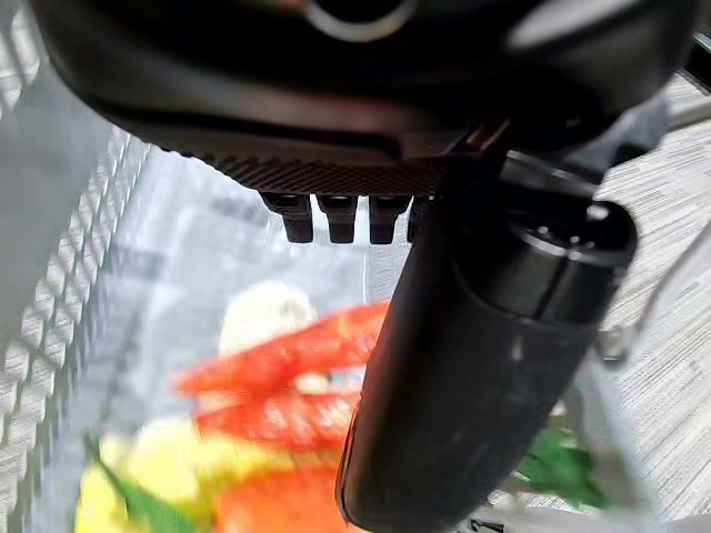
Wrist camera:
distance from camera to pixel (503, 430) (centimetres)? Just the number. 6.8
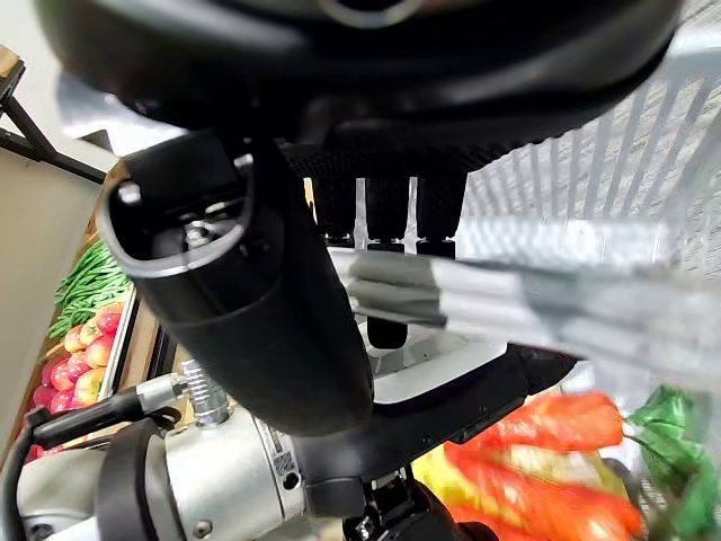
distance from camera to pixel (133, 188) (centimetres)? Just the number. 5.5
